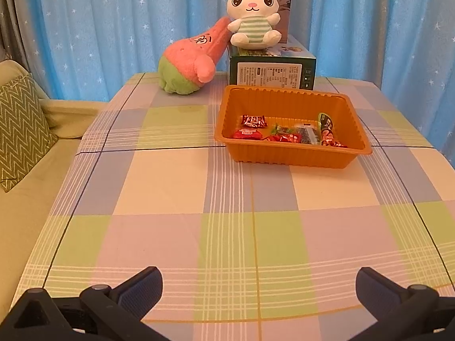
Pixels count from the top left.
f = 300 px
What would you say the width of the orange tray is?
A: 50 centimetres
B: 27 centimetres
B: 27 centimetres

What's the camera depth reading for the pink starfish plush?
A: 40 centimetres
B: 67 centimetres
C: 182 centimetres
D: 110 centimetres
B: 67 centimetres

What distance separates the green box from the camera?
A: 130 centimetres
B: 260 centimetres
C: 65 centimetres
C: 65 centimetres

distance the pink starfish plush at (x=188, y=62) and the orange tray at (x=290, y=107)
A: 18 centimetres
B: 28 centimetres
B: 28 centimetres

